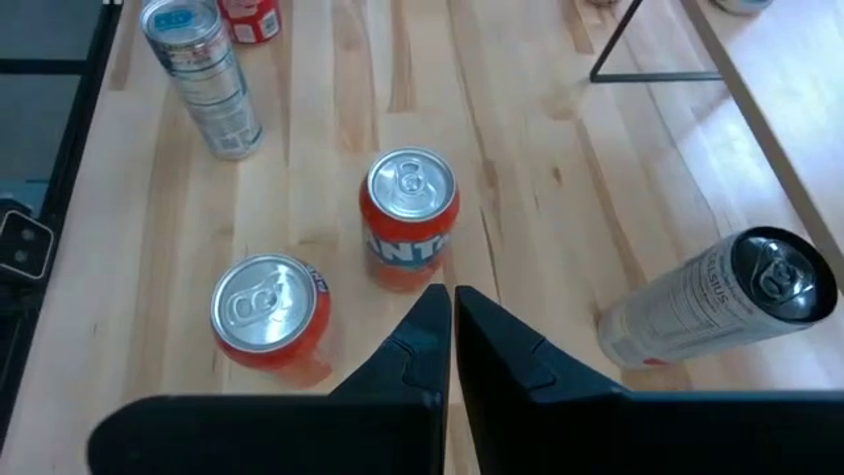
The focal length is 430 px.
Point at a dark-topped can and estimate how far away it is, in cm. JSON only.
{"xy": [752, 292], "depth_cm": 21.3}
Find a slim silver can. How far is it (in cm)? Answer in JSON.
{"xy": [186, 33], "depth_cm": 29.1}
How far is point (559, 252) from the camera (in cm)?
38.7
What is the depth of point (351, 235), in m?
0.379
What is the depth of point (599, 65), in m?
0.469
